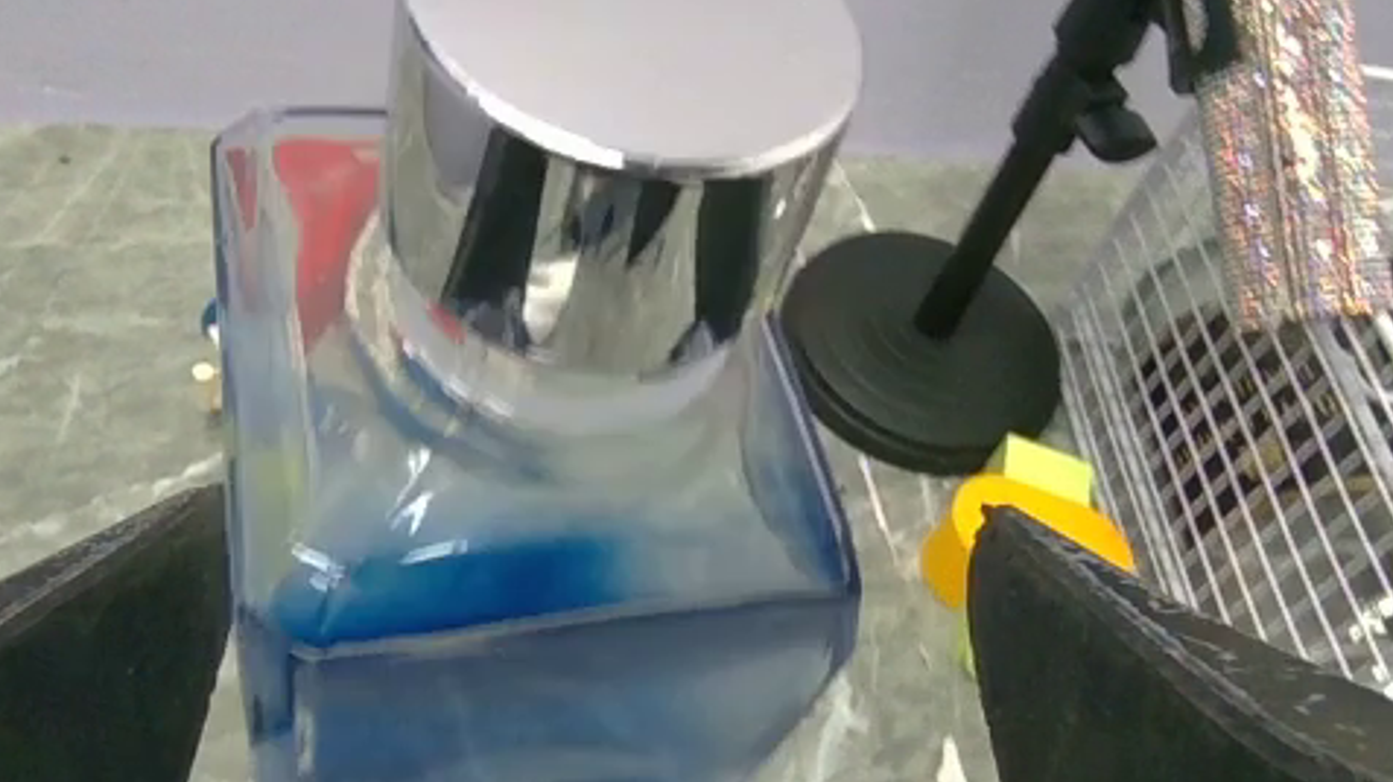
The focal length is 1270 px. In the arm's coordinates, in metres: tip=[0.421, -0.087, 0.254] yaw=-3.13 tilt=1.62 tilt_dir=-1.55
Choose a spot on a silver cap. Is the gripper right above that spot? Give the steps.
Silver cap: at (623, 91)
Spot straight below the gripper: (599, 523)
Gap right in the picture ≈ -0.010 m
Gap up in the picture ≈ -0.016 m (measured parallel to the ground, though from here the point appears above the landing spot)
Picture right, in the arm's axes = (cos(yaw), sin(yaw)) = (cos(-3.13), sin(-3.13)) = (-1.000, -0.012)
Picture up, in the arm's axes = (-sin(yaw), cos(yaw)) = (0.012, -1.000)
Move = gap right * picture right + gap up * picture up = -0.010 * (-1.000, -0.012) + (-0.016) * (0.012, -1.000) = (0.010, 0.016) m
New position = tip + move = (0.421, -0.087) + (0.010, 0.016) = (0.431, -0.071) m
Distance to move = sqrt(0.010^2 + 0.016^2) = 0.019 m
Lined up (within 0.02 m)? 0.019 < 0.02, so yes
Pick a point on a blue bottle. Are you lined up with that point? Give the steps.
Blue bottle: at (547, 573)
Spot straight below the gripper: (599, 523)
Gap right in the picture ≈ -0.008 m
Gap up in the picture ≈ -0.026 m
Picture right, in the arm's axes = (cos(yaw), sin(yaw)) = (cos(-3.13), sin(-3.13)) = (-1.000, -0.012)
Picture up, in the arm's axes = (-sin(yaw), cos(yaw)) = (0.012, -1.000)
Move = gap right * picture right + gap up * picture up = -0.008 * (-1.000, -0.012) + (-0.026) * (0.012, -1.000) = (0.008, 0.026) m
New position = tip + move = (0.421, -0.087) + (0.008, 0.026) = (0.429, -0.061) m
Distance to move = sqrt(0.008^2 + 0.026^2) = 0.027 m
Lined up (within 0.02 m)? 0.027 >= 0.02, so no
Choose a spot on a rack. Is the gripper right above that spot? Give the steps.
Rack: at (1295, 497)
Spot straight below the gripper: (599, 523)
Gap right in the picture ≈ 0.226 m
Gap up in the picture ≈ 0.136 m
Picture right, in the arm's axes = (cos(yaw), sin(yaw)) = (cos(-3.13), sin(-3.13)) = (-1.000, -0.012)
Picture up, in the arm's axes = (-sin(yaw), cos(yaw)) = (0.012, -1.000)
Move = gap right * picture right + gap up * picture up = 0.226 * (-1.000, -0.012) + 0.136 * (0.012, -1.000) = (-0.224, -0.139) m
New position = tip + move = (0.421, -0.087) + (-0.224, -0.139) = (0.197, -0.226) m
Distance to move = sqrt((-0.224)^2 + (-0.139)^2) = 0.264 m
Lined up (within 0.02 m)? 0.264 >= 0.02, so no
